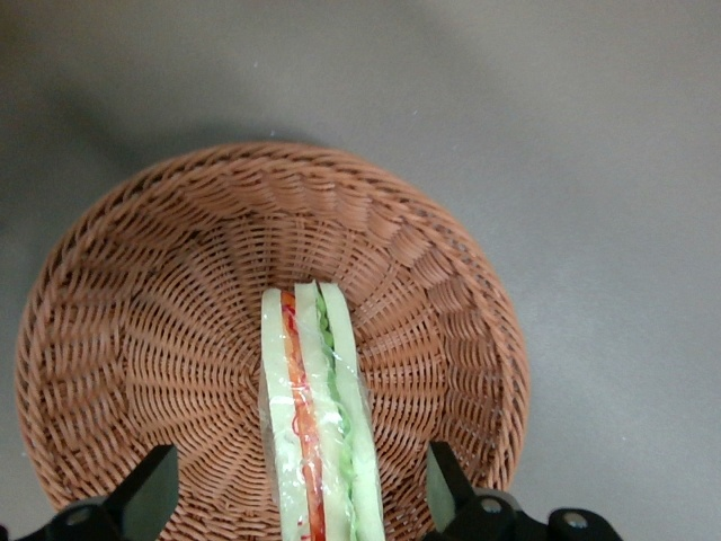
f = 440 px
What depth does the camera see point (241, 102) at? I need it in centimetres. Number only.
27.4
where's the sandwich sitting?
in the woven basket
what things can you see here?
a round woven basket, a wrapped sandwich, a grey surface and two dark gripper fingers.
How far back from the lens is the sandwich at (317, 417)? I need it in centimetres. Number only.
21.2
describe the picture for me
a plastic-wrapped sandwich with red and green fillings lies in a round brown wicker basket on a grey surface, with gripper fingers at the bottom edge.
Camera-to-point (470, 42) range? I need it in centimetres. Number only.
26.9
